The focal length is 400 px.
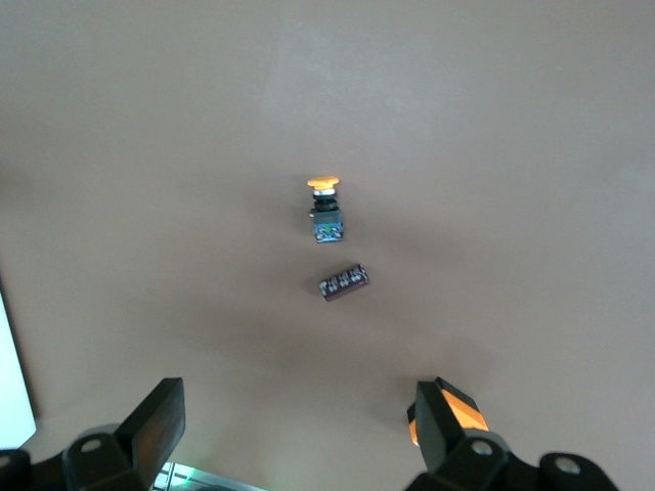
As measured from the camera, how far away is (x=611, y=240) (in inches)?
20.15

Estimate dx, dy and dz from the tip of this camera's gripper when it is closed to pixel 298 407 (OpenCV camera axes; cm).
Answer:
(-3.8, 18.6, 44.1)

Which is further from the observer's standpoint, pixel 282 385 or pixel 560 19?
pixel 282 385

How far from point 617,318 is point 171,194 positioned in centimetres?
63.0

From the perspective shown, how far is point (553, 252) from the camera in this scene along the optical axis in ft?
1.707

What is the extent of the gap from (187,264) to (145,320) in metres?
0.114

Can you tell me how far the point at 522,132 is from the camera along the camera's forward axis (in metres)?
0.482

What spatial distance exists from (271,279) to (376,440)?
0.304m

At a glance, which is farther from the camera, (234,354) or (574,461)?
(234,354)

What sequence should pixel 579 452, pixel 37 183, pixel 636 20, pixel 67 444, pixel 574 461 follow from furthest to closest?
1. pixel 67 444
2. pixel 579 452
3. pixel 37 183
4. pixel 636 20
5. pixel 574 461

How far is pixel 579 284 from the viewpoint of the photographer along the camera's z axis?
0.530 meters

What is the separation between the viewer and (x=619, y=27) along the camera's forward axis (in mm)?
447

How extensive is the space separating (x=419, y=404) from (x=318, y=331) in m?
0.435

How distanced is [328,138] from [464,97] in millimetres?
172

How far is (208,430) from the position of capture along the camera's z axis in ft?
2.051

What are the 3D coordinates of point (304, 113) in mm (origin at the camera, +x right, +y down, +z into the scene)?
(-32, -166, 490)

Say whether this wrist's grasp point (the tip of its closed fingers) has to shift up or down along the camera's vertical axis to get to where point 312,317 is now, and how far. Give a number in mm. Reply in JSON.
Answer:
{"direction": "down", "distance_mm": 41}

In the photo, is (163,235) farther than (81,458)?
Yes

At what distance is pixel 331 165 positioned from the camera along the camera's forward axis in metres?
0.506

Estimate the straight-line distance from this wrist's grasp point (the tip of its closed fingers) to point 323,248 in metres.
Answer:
0.376

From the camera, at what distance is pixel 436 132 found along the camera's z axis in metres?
0.488

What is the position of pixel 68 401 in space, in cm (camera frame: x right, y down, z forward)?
(-41.7, 24.6, 62.4)

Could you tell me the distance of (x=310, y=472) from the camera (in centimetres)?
63.7

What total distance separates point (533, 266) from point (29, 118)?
27.19 inches

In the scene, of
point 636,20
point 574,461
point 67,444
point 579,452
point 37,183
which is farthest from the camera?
point 67,444

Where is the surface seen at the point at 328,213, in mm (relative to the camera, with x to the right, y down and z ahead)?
(-3, -42, 495)

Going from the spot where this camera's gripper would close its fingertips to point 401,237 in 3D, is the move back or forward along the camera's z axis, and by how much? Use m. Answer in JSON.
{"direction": "forward", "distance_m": 0.362}
